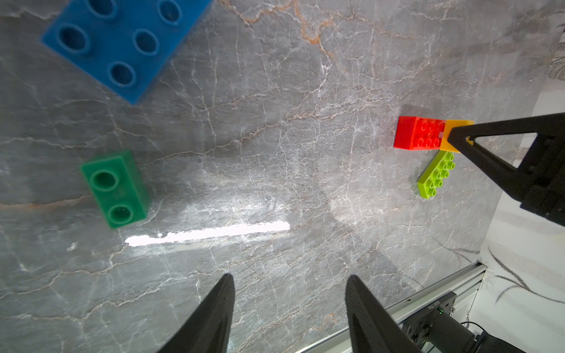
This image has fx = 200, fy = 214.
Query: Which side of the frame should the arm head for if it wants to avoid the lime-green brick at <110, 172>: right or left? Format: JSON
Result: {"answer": "right"}
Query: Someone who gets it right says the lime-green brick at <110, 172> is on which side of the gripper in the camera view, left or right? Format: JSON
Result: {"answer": "left"}
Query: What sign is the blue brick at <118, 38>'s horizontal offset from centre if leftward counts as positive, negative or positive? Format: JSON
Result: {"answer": "positive"}
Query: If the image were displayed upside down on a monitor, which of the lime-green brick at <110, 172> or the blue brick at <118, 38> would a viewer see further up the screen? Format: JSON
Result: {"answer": "the lime-green brick"}
